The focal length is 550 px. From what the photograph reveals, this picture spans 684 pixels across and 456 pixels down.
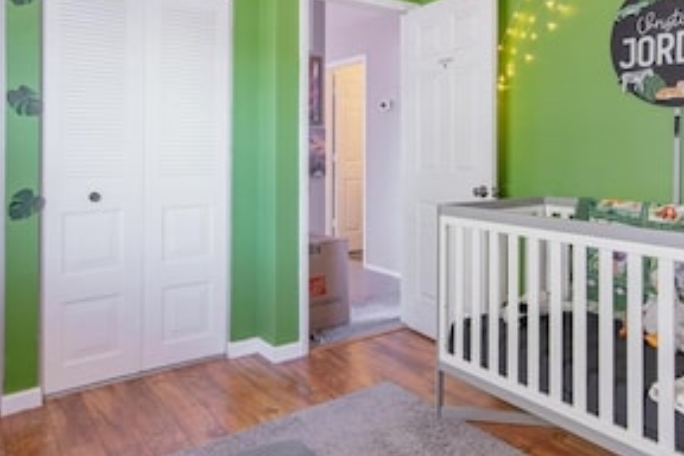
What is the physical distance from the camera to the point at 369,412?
259 cm

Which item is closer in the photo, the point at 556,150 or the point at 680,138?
the point at 680,138

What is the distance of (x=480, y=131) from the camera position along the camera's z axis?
117 inches

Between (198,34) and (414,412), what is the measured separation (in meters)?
2.20

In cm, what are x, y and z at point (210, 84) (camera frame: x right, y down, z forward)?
(-72, -83, 305)

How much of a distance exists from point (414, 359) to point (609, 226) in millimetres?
1667

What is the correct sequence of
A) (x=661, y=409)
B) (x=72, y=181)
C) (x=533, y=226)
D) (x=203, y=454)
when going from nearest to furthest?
(x=661, y=409)
(x=533, y=226)
(x=203, y=454)
(x=72, y=181)

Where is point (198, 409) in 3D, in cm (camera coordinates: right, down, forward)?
(-62, 77, 273)

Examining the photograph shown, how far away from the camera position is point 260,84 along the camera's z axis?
316 centimetres

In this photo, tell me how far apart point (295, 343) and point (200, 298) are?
58 centimetres

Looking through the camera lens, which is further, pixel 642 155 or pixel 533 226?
pixel 642 155

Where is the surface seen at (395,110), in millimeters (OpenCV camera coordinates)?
(508, -1098, 4852)

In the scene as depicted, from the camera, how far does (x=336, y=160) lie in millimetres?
5734

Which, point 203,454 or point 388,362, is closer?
point 203,454

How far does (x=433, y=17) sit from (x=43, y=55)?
210cm

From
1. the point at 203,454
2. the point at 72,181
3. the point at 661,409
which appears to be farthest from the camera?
the point at 72,181

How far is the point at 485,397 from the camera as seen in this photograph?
8.89 ft

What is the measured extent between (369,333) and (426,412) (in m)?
1.07

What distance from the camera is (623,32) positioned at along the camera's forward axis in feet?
7.56

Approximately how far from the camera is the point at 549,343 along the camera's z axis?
2.09m

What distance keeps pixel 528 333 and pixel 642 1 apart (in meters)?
1.53

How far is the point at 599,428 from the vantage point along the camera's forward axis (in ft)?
6.07

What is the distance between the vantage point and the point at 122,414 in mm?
2723
